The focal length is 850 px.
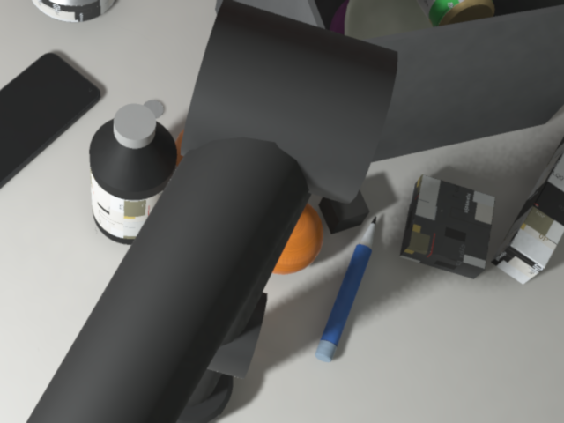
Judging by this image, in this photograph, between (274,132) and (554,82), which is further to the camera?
(554,82)

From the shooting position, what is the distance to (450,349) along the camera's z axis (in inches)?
29.93

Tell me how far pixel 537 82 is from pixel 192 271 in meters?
0.583

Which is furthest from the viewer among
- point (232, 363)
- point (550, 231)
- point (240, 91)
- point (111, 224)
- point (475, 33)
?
point (550, 231)

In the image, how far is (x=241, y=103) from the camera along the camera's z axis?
0.859 ft

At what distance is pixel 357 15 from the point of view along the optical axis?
80.4 cm

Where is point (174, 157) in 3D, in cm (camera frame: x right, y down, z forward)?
(-8.3, -4.2, 66.0)

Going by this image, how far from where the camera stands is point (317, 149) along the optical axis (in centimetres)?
26.7

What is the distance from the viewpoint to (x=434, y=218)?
77.8cm

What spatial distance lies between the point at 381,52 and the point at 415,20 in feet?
1.924

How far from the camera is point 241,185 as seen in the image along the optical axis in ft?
0.870

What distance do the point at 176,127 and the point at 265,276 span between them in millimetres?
423

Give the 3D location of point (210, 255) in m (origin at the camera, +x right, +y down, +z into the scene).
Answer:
(-0.022, 0.013, 0.263)

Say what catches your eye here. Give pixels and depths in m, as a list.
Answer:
- box (556, 196): 0.789 m
- phone (18, 122): 0.764 m
- cube (344, 213): 0.760 m
- coin (155, 107): 0.802 m

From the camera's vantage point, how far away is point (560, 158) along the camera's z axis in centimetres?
80.8

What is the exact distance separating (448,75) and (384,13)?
158 mm

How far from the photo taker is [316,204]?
0.794 m

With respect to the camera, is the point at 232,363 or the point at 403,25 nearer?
the point at 232,363
